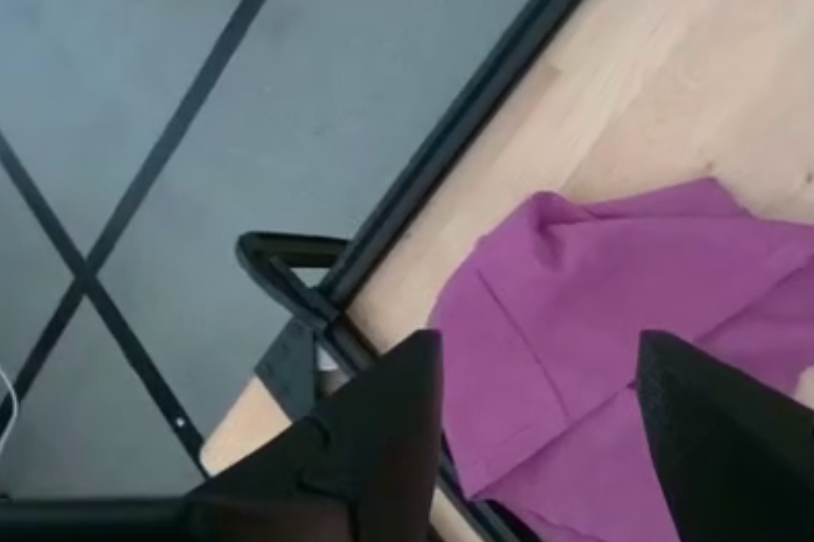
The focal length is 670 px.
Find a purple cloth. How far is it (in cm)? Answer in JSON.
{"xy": [773, 291], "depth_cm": 33.3}
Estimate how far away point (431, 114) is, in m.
1.41
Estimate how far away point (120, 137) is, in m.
1.87
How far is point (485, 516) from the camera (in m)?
0.40
